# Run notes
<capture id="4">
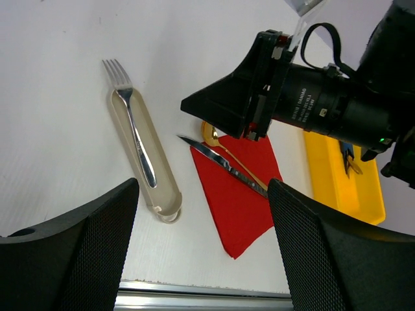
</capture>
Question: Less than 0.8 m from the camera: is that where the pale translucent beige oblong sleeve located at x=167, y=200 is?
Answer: Yes

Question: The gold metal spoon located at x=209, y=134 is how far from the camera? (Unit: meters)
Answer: Roughly 0.427 m

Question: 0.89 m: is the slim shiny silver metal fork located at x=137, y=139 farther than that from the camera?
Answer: No

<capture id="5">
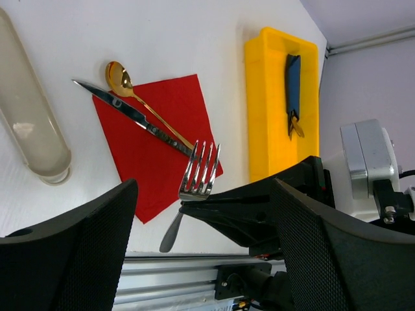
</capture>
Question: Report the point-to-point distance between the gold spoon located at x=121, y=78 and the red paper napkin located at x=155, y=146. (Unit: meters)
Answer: Roughly 0.116 m

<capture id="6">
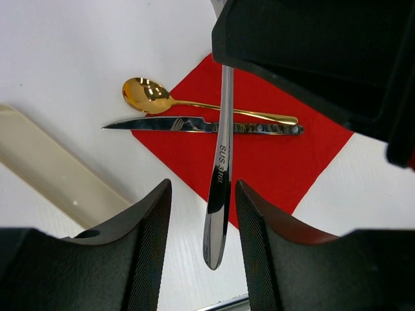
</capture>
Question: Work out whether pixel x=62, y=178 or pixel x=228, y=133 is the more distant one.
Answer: Pixel x=62, y=178

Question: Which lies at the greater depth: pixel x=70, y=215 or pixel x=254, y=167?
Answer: Pixel x=254, y=167

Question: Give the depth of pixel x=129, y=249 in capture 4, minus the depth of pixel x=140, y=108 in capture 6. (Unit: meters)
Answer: 0.070 m

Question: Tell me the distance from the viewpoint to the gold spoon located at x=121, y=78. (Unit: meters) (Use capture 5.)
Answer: Roughly 0.347 m

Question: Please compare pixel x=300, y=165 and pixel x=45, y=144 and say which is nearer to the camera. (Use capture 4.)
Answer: Pixel x=45, y=144

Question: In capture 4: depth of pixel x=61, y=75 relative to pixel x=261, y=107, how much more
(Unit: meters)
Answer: Roughly 0.083 m

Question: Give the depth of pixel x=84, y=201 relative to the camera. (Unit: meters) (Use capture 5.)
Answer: Roughly 0.342 m

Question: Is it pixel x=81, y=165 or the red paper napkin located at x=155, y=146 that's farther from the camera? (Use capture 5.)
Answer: The red paper napkin located at x=155, y=146

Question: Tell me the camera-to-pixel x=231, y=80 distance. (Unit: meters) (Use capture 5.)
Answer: Roughly 0.527 m

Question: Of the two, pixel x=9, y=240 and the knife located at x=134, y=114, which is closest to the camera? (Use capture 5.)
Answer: Pixel x=9, y=240

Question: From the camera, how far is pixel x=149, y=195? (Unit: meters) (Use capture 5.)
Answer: Roughly 0.408 m

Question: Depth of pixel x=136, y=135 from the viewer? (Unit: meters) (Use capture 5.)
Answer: Roughly 0.387 m

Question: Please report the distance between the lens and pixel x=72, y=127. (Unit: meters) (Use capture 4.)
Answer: Roughly 0.319 m

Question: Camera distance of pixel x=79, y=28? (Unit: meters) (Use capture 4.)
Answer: Roughly 0.342 m

